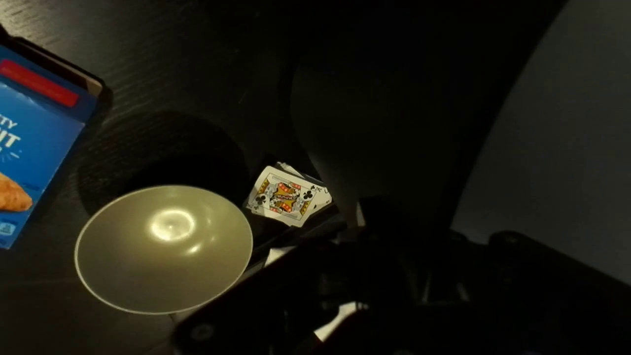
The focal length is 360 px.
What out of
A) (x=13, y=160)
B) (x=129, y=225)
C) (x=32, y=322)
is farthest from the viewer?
(x=32, y=322)

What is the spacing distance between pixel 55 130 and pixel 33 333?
288 mm

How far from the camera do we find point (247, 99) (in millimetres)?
378

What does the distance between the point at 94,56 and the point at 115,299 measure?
0.24 meters

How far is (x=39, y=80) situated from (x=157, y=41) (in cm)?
9.7

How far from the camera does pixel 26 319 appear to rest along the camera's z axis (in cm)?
41.7

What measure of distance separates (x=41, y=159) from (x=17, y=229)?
0.243 feet

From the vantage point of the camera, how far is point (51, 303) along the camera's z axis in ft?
1.37

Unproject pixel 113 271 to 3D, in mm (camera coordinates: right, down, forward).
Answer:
(-213, 96, 378)

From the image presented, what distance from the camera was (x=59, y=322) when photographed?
0.44 m

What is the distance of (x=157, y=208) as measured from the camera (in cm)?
38.2

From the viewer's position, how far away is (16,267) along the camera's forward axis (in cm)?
38.2

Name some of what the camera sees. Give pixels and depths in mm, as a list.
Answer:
- bowl (162, 251): 417 mm

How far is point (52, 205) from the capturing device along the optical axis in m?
0.36

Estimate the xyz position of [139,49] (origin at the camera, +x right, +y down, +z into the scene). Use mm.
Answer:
(-158, -116, 322)

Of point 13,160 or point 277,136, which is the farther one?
point 277,136

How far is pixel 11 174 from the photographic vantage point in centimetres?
29.8

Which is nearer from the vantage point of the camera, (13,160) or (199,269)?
(13,160)
